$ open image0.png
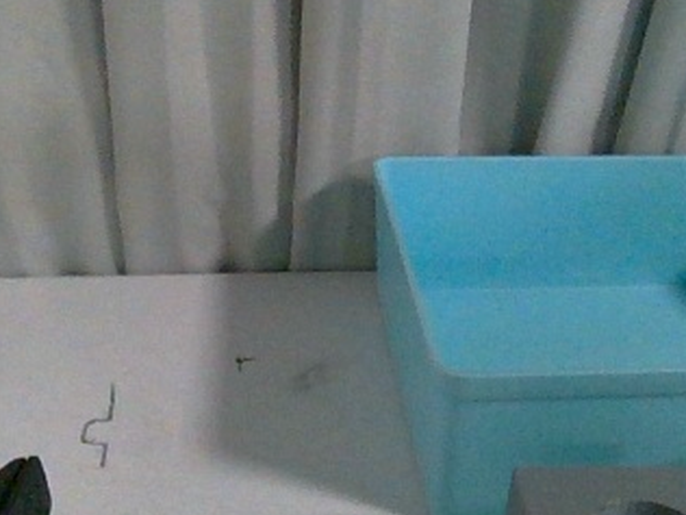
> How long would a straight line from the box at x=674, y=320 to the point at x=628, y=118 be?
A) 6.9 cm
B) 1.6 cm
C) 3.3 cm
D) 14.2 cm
D) 14.2 cm
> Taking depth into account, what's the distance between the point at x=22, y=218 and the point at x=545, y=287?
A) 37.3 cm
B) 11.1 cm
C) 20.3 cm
A) 37.3 cm
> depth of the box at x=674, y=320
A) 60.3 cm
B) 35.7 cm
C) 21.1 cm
A) 60.3 cm
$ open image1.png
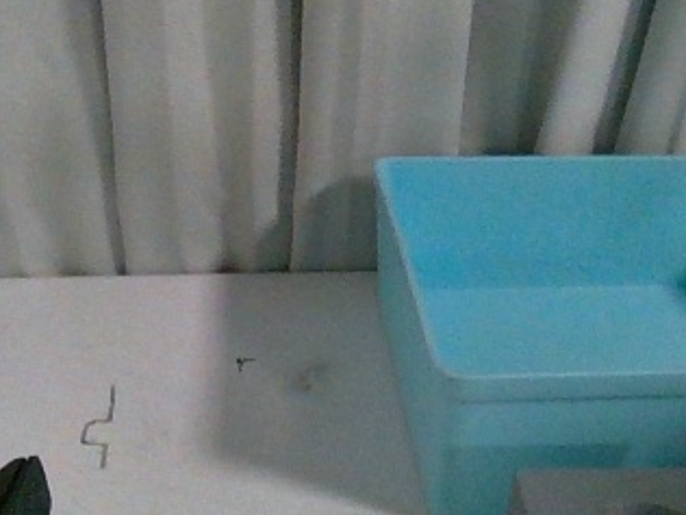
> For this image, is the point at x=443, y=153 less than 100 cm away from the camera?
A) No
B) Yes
B) Yes
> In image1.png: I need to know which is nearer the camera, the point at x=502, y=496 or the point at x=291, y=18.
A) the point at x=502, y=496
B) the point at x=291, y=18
A) the point at x=502, y=496
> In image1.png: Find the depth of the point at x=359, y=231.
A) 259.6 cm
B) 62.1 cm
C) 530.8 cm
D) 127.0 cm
B) 62.1 cm
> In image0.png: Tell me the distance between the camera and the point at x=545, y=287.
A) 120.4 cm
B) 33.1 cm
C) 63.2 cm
C) 63.2 cm
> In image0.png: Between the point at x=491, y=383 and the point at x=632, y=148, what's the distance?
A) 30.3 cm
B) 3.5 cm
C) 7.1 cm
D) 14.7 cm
A) 30.3 cm
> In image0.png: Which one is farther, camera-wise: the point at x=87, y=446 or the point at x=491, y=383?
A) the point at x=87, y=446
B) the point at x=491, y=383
A) the point at x=87, y=446
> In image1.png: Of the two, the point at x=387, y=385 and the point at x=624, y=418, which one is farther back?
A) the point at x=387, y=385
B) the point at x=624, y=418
A) the point at x=387, y=385
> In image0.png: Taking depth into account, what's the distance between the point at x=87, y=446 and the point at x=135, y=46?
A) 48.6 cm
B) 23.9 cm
B) 23.9 cm
